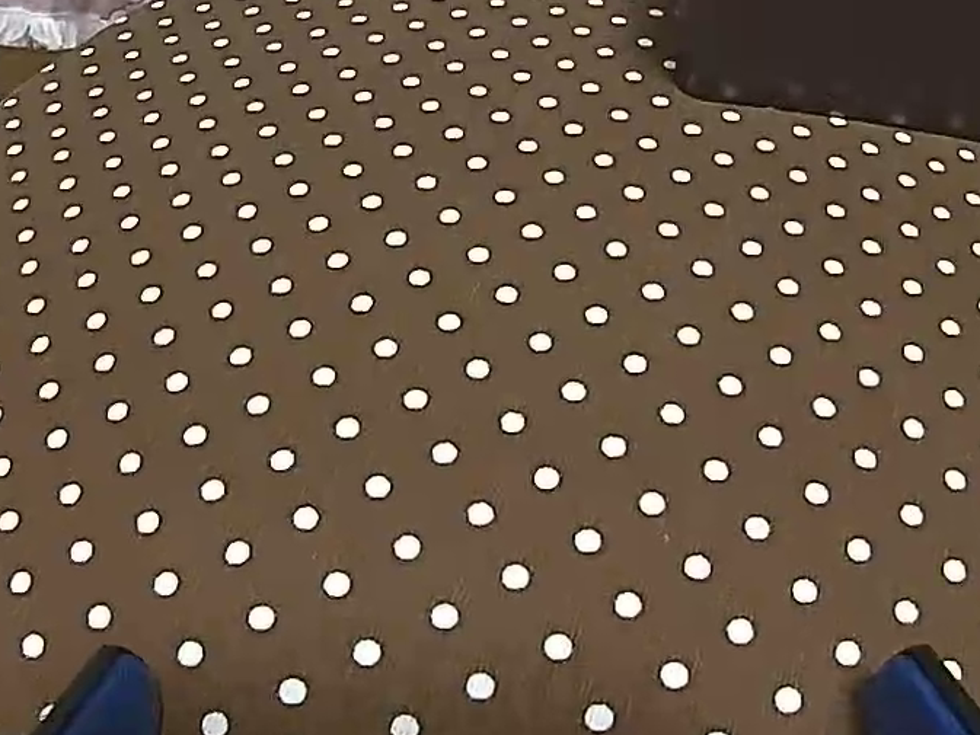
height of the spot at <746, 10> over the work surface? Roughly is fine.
Its height is 1 inch.

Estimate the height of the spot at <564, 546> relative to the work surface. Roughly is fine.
Its height is 0 inches.

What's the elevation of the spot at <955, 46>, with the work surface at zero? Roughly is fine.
It's 1 inch up.

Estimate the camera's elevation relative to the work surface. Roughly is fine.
The camera is at 5 inches.

